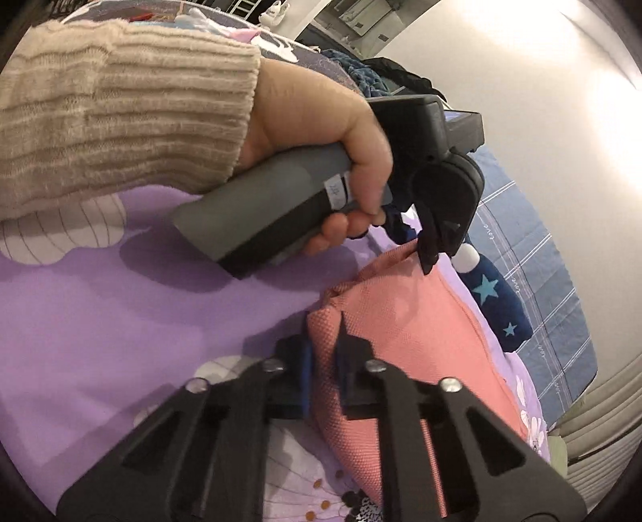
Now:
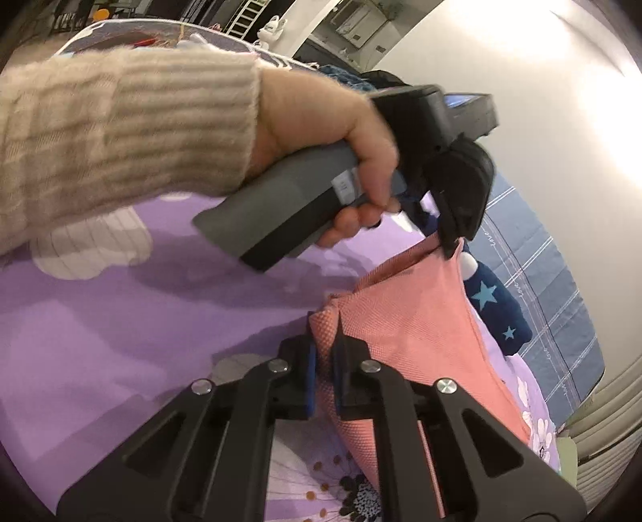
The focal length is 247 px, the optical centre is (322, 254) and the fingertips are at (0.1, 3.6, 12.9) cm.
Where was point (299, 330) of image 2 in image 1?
[293, 329]
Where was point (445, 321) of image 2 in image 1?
[446, 318]
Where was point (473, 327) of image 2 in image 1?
[473, 324]
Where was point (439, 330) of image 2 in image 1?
[440, 328]
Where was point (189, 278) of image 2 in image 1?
[169, 266]
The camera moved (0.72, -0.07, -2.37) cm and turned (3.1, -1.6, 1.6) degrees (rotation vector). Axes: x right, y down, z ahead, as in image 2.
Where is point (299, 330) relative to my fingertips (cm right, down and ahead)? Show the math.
Match in image 1: (293, 329)
Lens distortion: small
Without the rotation = (293, 329) rotated by (-3.1, 1.6, -1.6) degrees = (302, 344)
Parallax in y = 344 - 330 = 14 px
Pixels from centre = 344 - 254 = 90 px
Depth = (focal length * move down - pixels from centre * move ahead) / parallax = (247 * (-0.07) - 90 * (-2.37)) / 14 = (-17.29 - (-213.3)) / 14 = 196.01 / 14 = 14.0 cm
Right of the camera ≈ -1.4 cm
Down from the camera ≈ 4.5 cm
From the fingertips = (right, down, depth) - fingertips = (-1.4, 4.5, 14.0) - (0.1, 3.6, 12.9) = (-1.5, 0.9, 1.1) cm
Between the fingers? maybe
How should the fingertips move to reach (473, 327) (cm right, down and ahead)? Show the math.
Match in image 1: (473, 324)
Lens distortion: too large to triangulate
Estimated depth ≈ 26.7 cm
Right of the camera ≈ 19.7 cm
Down from the camera ≈ 9.6 cm
From the fingertips = (right, down, depth) - fingertips = (19.7, 9.6, 26.7) - (0.1, 3.6, 12.9) = (19.6, 6.0, 13.8) cm
Between the fingers? no
